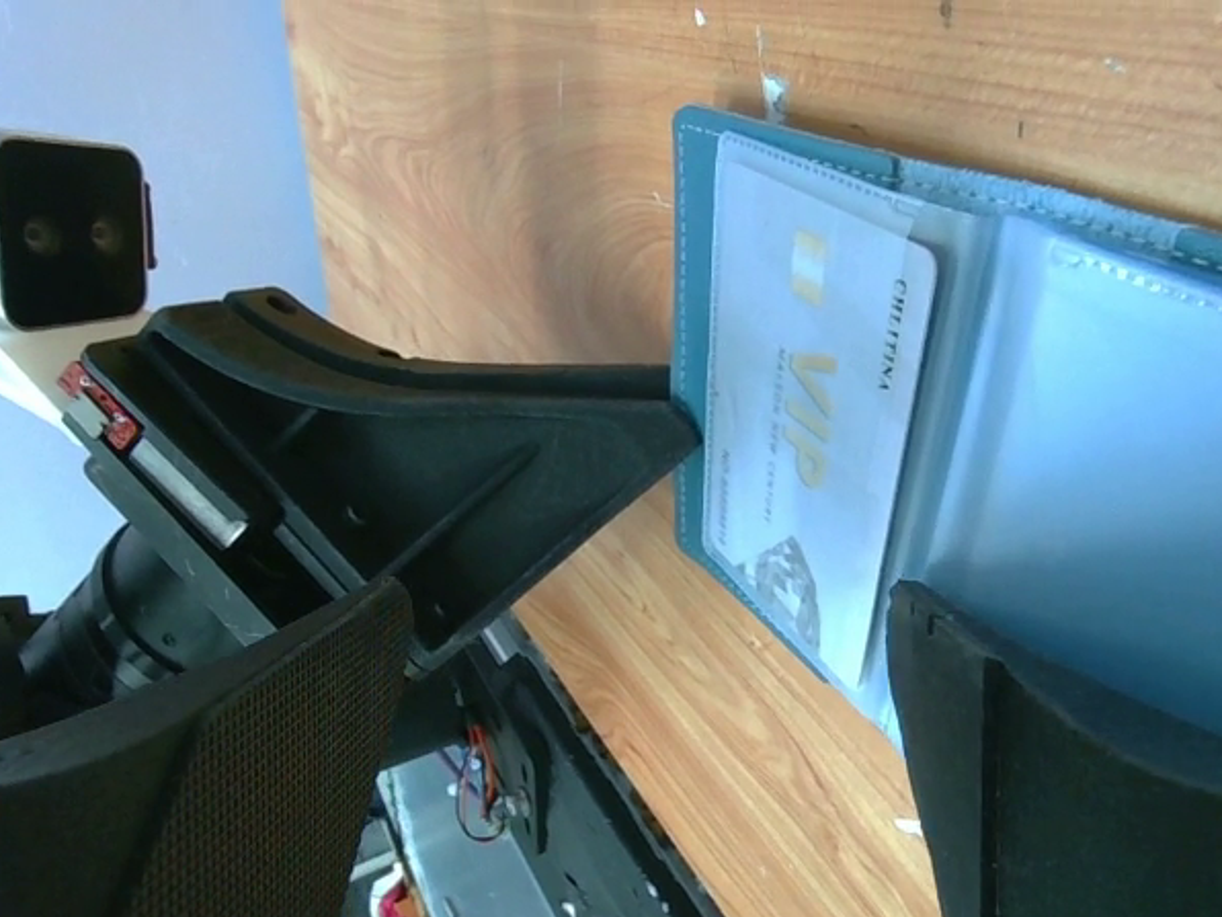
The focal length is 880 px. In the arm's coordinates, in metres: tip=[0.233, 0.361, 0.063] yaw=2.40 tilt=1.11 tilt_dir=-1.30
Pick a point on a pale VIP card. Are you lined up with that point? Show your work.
Pale VIP card: at (821, 298)
Spot straight below the gripper: (811, 558)
Gap right in the image ≈ 0.002 m
Gap up in the image ≈ 0.048 m
Image right, in the arm's axes = (cos(yaw), sin(yaw)) = (cos(2.40), sin(2.40)) = (-0.737, 0.675)
Image up, in the arm's axes = (-sin(yaw), cos(yaw)) = (-0.675, -0.737)
Move = gap right × image right + gap up × image up = 0.002 × (-0.737, 0.675) + 0.048 × (-0.675, -0.737) = (-0.034, -0.034) m
Goal = tip + move = (0.233, 0.361) + (-0.034, -0.034) = (0.199, 0.327) m
Distance to move = √((-0.034)² + (-0.034)²) = 0.048 m
Lined up (within 0.02 m)? 0.048 ≥ 0.02, so no
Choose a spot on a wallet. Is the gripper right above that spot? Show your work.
Wallet: at (1188, 442)
Spot straight below the gripper: (811, 558)
Gap right in the image ≈ 0.065 m
Gap up in the image ≈ 0.040 m
Image right, in the arm's axes = (cos(yaw), sin(yaw)) = (cos(2.40), sin(2.40)) = (-0.737, 0.675)
Image up, in the arm's axes = (-sin(yaw), cos(yaw)) = (-0.675, -0.737)
Move = gap right × image right + gap up × image up = 0.065 × (-0.737, 0.675) + 0.040 × (-0.675, -0.737) = (-0.075, 0.014) m
Goal = tip + move = (0.233, 0.361) + (-0.075, 0.014) = (0.158, 0.375) m
Distance to move = √((-0.075)² + 0.014²) = 0.076 m
Lined up (within 0.02 m)? 0.076 ≥ 0.02, so no
